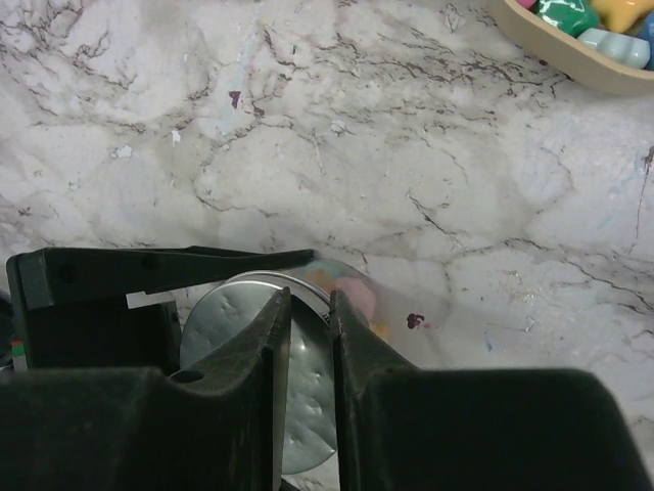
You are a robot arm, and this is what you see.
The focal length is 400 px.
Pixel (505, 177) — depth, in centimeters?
18 cm
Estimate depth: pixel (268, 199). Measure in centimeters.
22 cm
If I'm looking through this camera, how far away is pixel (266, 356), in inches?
4 in
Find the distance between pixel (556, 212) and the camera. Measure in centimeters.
17 cm
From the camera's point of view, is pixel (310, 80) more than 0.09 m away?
Yes
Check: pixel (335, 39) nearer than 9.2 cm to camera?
No
